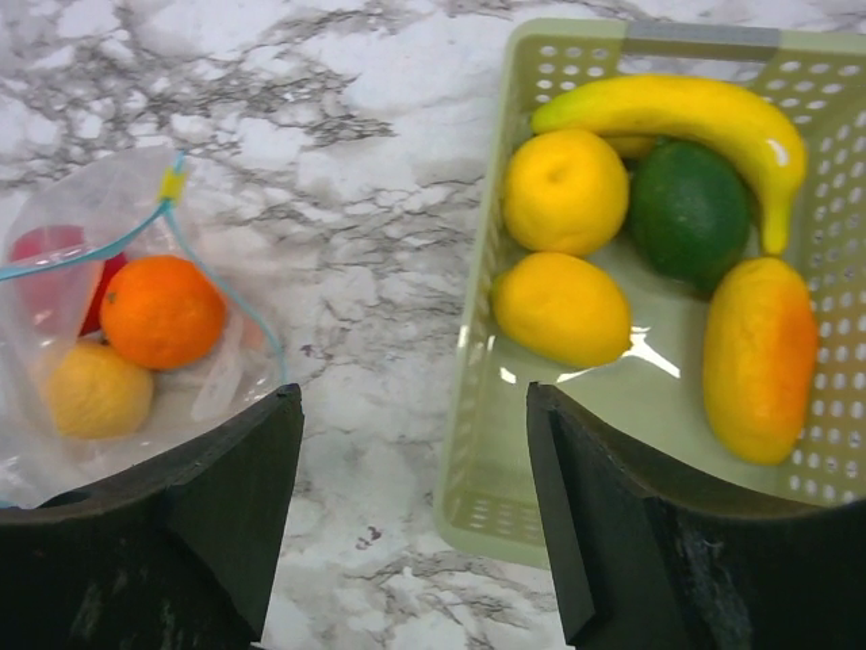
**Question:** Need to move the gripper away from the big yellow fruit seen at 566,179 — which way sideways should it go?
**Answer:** left

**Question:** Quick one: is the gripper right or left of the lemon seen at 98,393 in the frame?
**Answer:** right

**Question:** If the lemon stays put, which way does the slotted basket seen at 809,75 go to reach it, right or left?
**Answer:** left

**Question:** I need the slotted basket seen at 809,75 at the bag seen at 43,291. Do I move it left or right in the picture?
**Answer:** left

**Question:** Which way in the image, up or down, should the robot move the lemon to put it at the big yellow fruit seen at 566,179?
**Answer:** up

